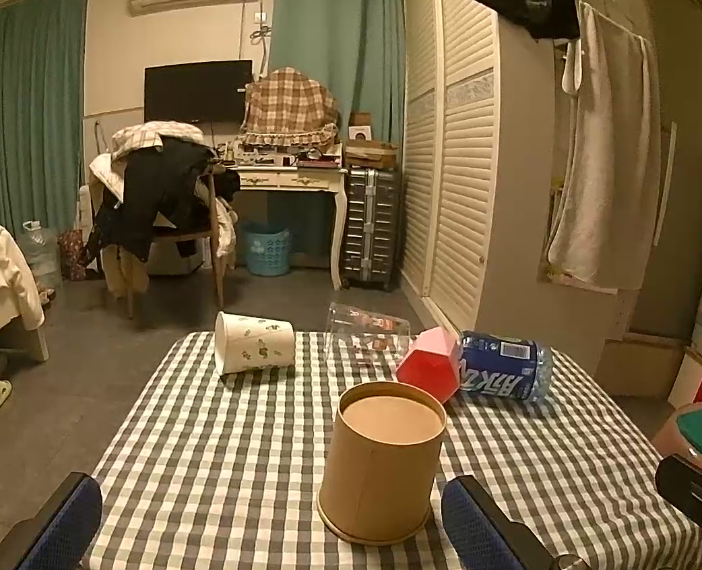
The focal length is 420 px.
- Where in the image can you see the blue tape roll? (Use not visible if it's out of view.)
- not visible
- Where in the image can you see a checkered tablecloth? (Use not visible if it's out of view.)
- column 253, row 504
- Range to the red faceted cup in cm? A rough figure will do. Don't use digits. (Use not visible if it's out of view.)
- Forty-one centimetres.
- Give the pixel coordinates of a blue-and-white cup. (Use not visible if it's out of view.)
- not visible
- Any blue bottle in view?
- Yes.
